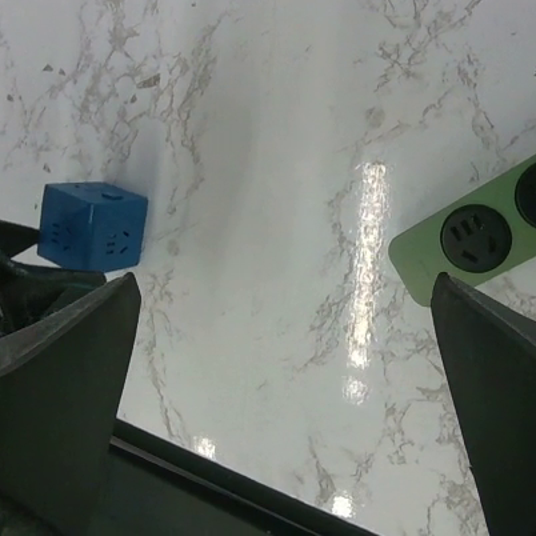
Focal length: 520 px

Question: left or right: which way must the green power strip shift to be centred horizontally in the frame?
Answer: left

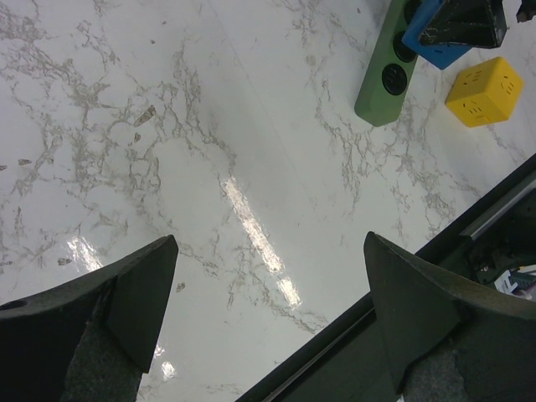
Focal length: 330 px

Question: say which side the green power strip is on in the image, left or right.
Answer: right

